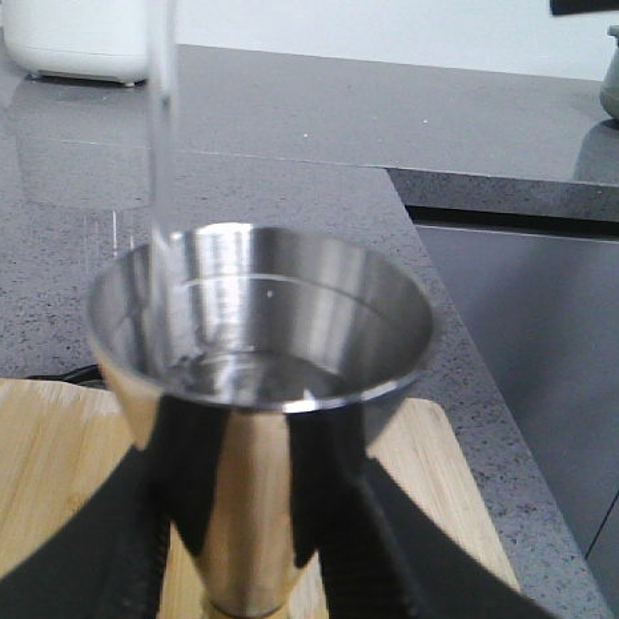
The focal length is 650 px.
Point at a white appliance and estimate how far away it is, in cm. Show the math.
Pixel: (77, 39)
Opposite edges: (5, 42), (145, 42)
Size in pixels = 145 - 5 = 140 px
Real size ≈ 17.6 cm
Depth = focal length · real size / size in pixels = 650 · 17.6 / 140 = 81.7 cm
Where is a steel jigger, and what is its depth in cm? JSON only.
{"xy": [298, 336], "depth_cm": 11.3}
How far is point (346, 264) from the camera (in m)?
0.106
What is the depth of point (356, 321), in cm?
10.6
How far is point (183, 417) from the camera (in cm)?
7.4
